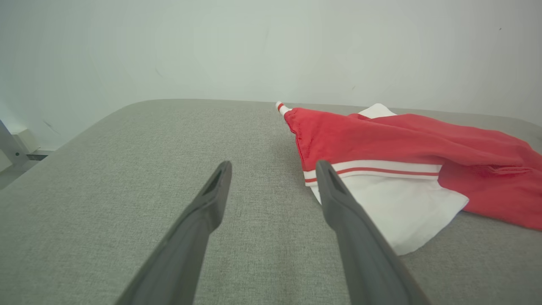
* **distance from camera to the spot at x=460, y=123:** 40.3 cm.
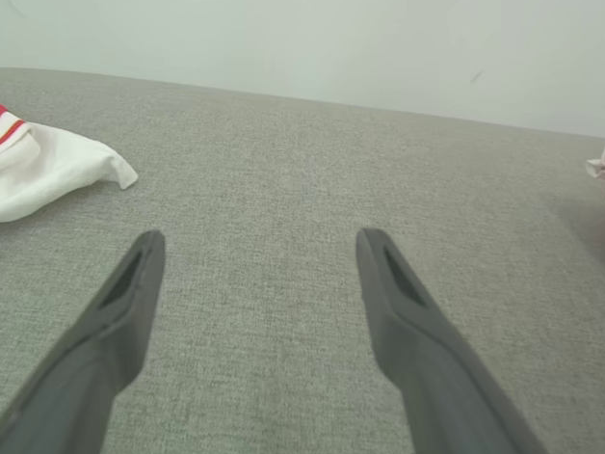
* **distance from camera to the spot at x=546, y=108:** 64.5 cm.
